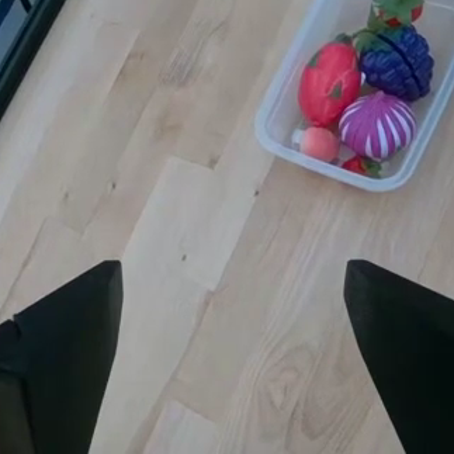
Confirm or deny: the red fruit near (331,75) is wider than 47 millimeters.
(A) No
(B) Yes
B
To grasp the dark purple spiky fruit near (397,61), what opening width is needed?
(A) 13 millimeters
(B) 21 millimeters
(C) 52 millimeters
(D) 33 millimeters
C
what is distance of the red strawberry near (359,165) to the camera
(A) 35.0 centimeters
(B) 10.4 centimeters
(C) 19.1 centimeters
A
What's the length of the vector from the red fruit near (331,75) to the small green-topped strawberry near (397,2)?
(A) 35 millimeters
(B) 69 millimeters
B
